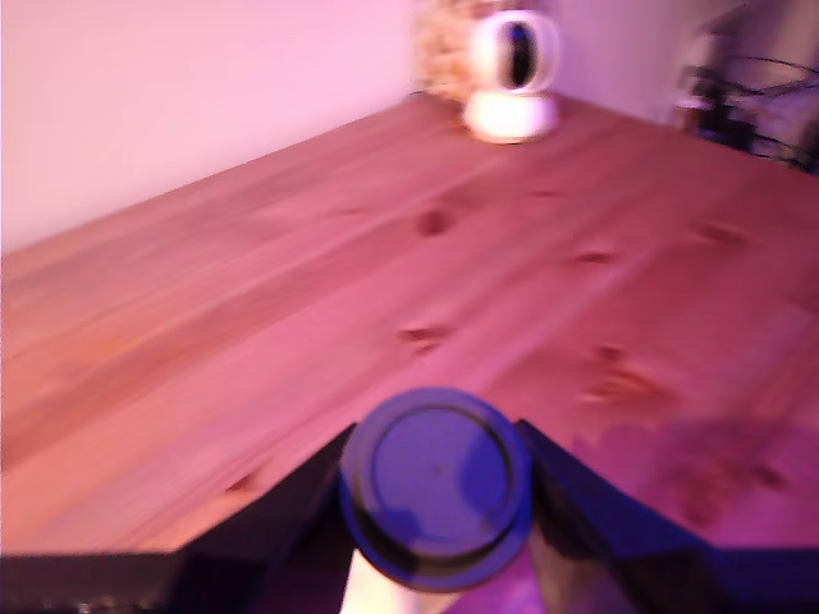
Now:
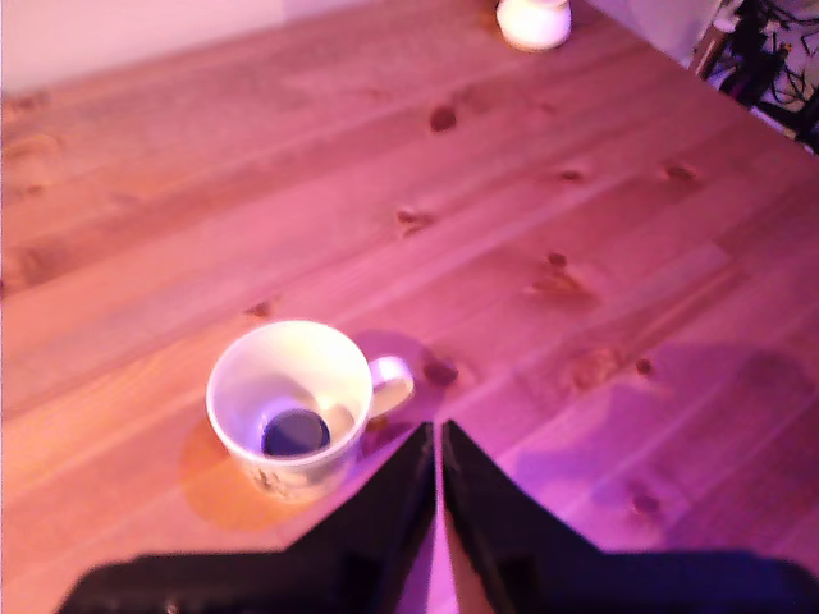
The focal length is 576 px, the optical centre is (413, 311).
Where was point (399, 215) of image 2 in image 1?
[406, 333]
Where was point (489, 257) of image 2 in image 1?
[526, 365]
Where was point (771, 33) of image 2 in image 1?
[734, 103]
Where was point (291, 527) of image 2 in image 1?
out of view
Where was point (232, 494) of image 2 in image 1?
out of view
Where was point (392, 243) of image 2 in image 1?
[403, 368]
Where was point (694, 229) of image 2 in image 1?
[759, 290]
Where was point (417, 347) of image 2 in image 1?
hidden
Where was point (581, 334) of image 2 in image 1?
[672, 444]
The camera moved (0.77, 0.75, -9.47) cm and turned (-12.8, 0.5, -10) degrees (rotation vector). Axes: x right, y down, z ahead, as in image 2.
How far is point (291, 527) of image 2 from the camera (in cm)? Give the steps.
Match in image 1: out of view, so can't triangulate
Depth ≈ 33.3 cm
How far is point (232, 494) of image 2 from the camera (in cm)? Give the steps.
Match in image 1: out of view, so can't triangulate
Depth ≈ 34.0 cm
